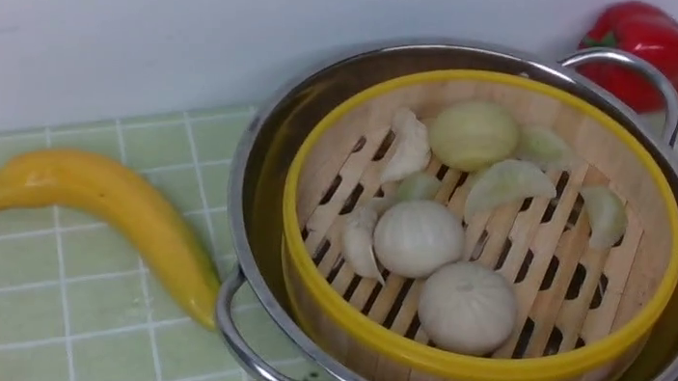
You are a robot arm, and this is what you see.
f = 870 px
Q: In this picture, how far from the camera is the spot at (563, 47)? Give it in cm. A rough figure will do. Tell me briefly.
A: The z-distance from the camera to the spot at (563, 47) is 70 centimeters.
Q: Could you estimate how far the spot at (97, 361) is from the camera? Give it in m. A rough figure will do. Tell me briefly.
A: From the viewpoint of this photo, the spot at (97, 361) is 0.49 meters away.
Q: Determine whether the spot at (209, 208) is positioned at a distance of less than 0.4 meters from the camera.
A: No.
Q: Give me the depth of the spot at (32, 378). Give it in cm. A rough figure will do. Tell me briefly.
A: In camera coordinates, the spot at (32, 378) has a depth of 48 centimeters.
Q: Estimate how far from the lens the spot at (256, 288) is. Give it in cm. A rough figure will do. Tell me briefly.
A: The spot at (256, 288) appears at a camera distance of 45 centimeters.
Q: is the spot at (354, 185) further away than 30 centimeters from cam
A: Yes.
